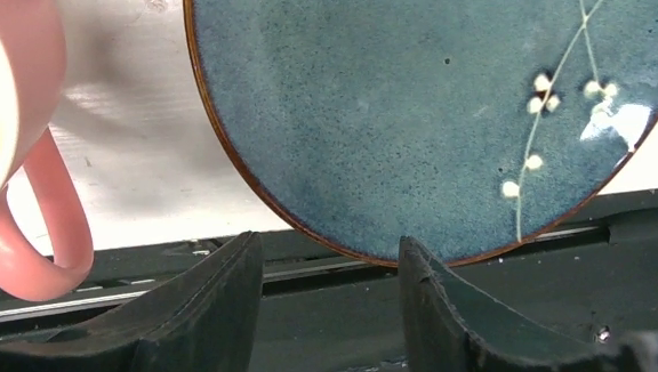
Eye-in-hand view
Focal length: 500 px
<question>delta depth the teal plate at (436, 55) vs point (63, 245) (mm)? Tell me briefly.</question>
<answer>48 millimetres, approximately.</answer>
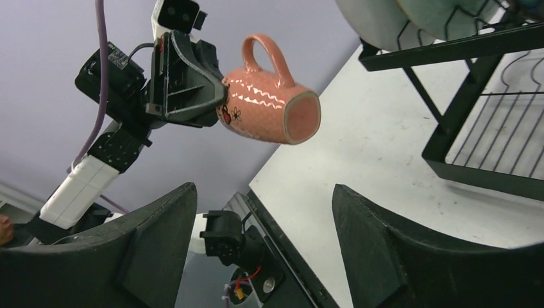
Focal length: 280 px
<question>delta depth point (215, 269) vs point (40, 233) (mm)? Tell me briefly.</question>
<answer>285 millimetres, approximately.</answer>
